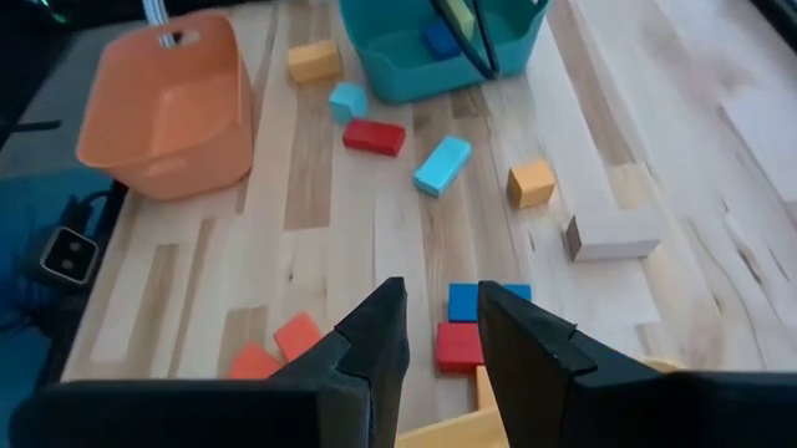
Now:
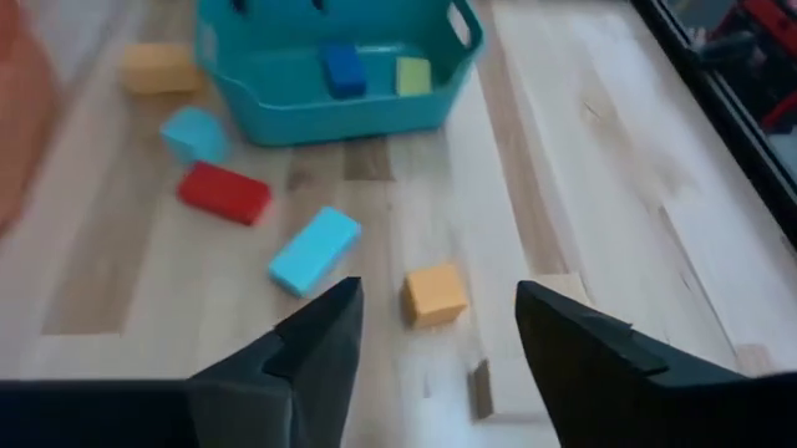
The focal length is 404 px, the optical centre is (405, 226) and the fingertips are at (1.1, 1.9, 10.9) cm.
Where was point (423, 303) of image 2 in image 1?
[524, 183]
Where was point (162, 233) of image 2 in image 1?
[339, 167]
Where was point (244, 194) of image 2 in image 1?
[388, 135]
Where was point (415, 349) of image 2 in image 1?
[522, 220]
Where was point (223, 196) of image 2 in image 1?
[375, 137]
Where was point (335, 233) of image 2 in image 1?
[455, 151]
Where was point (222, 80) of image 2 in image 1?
[366, 56]
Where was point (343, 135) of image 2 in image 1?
[450, 86]
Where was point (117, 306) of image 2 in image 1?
[323, 211]
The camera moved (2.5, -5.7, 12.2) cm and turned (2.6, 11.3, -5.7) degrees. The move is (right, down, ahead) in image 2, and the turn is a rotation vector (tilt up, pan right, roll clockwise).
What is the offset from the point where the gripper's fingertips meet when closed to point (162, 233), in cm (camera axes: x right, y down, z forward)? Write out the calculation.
In image 1: (339, 167)
Lens distortion: small
Corrected for the turn = (339, 167) rotated by (-2.6, -11.3, 5.7) degrees = (260, 172)
Shift in x = 260 - 162 = 98 px
Pixels from centre = 260 - 405 = -145 px
Depth = (focal length * move right - pixels from centre * move ahead) / shift = (404 * 2.5 - (-145) * 12.2) / 98 = (1010 - (-1769)) / 98 = 2779 / 98 = 28.4 cm
Right of the camera = (x - centre x) * depth / focal length = (162 - 405) * 28.4 / 404 = -17.1 cm
Down from the camera = (y - centre y) * depth / focal length = (233 - 226) * 28.4 / 404 = 0.5 cm
Offset = (right, down, depth) - fingertips = (-17.1, 0.5, 28.4) - (1.1, 1.9, 10.9) = (-18.2, -1.4, 17.5) cm
Between the fingers? no
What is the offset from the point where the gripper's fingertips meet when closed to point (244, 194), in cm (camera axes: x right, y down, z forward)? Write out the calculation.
In image 1: (388, 135)
Lens distortion: small
Corrected for the turn = (388, 135) rotated by (-2.6, -11.3, 5.7) degrees = (316, 147)
Shift in x = 316 - 244 = 72 px
Pixels from centre = 316 - 405 = -89 px
Depth = (focal length * move right - pixels from centre * move ahead) / shift = (404 * 2.5 - (-89) * 12.2) / 72 = (1010 - (-1085.8)) / 72 = 2095.8 / 72 = 29.1 cm
Right of the camera = (x - centre x) * depth / focal length = (244 - 405) * 29.1 / 404 = -11.6 cm
Down from the camera = (y - centre y) * depth / focal length = (194 - 226) * 29.1 / 404 = -2.3 cm
Offset = (right, down, depth) - fingertips = (-11.6, -2.3, 29.1) - (1.1, 1.9, 10.9) = (-12.7, -4.2, 18.2) cm
Between the fingers? no
